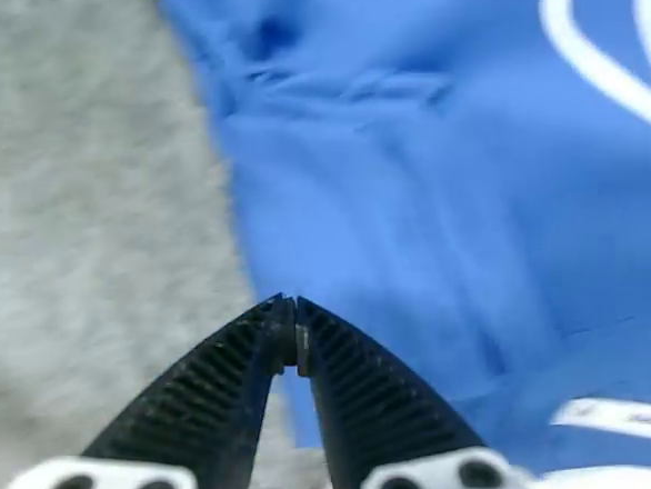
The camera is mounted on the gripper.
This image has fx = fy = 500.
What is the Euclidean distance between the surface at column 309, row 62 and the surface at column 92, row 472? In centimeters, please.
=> approx 10.7 centimeters
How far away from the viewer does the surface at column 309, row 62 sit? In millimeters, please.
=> The depth is 136 millimeters.
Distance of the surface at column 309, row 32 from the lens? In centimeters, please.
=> Close to 13.3 centimeters.
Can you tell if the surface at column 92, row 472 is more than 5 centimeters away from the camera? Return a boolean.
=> True
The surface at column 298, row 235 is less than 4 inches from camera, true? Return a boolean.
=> False
